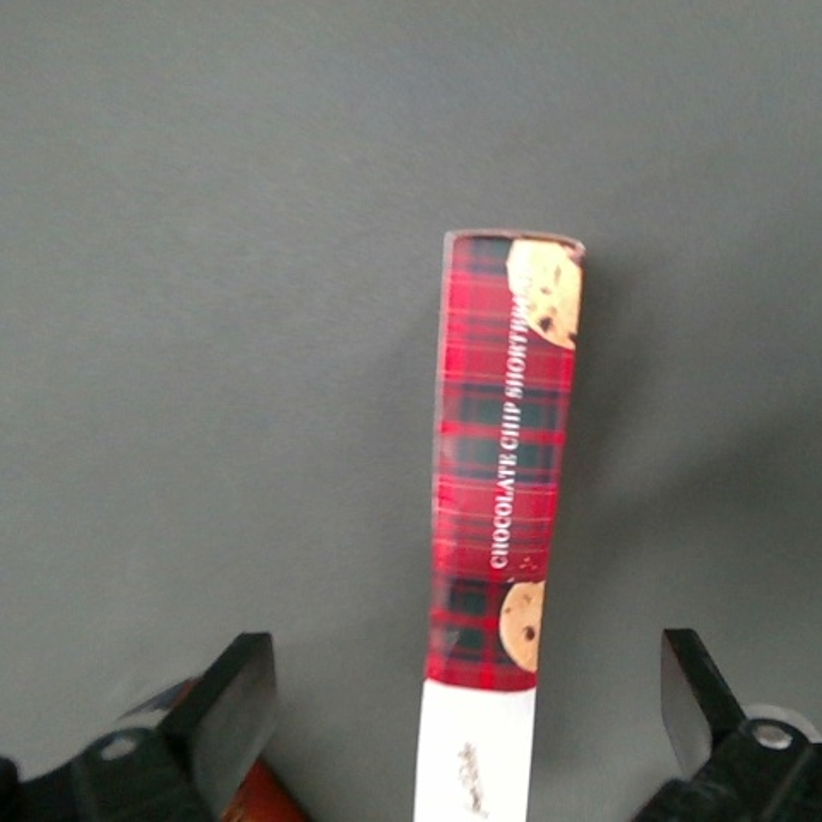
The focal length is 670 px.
Forward gap along the approach axis between gripper tips and the red cookie box at (507, 463)? In cm, please.
4.5 centimeters
Please say if the red cookie box at (507, 463) is on the left or right of the tool.
Right
